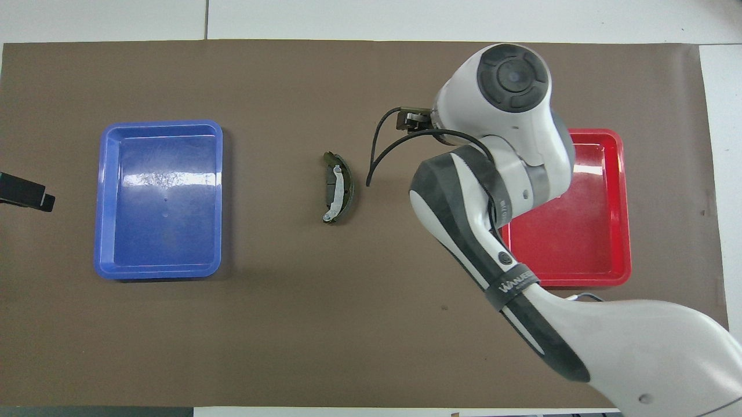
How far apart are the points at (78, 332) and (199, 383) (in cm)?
27.9
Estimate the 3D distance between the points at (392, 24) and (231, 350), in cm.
79.7
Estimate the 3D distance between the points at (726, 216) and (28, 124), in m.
1.54
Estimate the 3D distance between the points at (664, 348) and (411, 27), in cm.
80.8
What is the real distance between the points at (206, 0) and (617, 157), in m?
0.98
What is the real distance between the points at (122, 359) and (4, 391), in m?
0.24
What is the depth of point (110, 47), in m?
0.91
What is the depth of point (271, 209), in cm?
85.5
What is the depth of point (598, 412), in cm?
81.0
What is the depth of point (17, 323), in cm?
83.0
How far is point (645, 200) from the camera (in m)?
0.85
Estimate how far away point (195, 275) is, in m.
0.82
